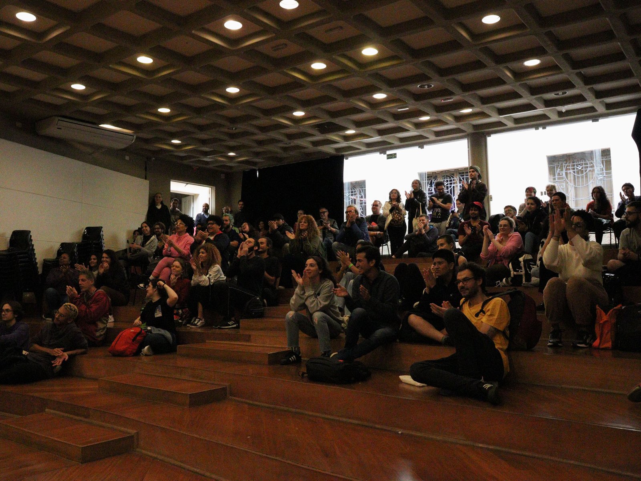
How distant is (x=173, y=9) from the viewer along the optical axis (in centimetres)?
636

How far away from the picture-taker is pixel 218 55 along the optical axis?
7344 mm

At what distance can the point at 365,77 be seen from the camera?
8.02m

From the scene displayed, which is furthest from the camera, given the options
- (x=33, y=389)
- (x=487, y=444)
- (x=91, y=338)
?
(x=91, y=338)

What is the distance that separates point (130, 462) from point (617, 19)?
6519 mm

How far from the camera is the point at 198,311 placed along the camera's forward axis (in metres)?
6.67

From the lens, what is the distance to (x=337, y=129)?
10.6m

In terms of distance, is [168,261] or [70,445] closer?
[70,445]

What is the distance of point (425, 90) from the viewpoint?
8805 mm

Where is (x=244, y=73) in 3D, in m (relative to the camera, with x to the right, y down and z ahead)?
(-1.09, -2.39, 8.07)

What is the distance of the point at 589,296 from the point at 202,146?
8916 mm

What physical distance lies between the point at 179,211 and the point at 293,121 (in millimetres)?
3796

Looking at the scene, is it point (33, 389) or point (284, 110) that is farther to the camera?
point (284, 110)

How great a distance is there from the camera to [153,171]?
12.5 metres

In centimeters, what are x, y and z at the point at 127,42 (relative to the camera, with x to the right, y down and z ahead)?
(-237, -244, 695)

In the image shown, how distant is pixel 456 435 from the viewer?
308 cm

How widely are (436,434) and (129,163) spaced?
10.3 metres

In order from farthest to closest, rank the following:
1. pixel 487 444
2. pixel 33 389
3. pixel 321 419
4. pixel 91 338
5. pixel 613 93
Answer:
pixel 613 93 > pixel 91 338 > pixel 33 389 > pixel 321 419 > pixel 487 444

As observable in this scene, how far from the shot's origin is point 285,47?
7289 mm

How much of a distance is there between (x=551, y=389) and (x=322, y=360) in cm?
153

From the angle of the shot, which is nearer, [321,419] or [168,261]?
[321,419]

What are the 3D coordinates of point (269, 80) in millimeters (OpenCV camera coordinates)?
(-761, -2384, 8414)

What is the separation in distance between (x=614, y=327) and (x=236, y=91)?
21.4 feet
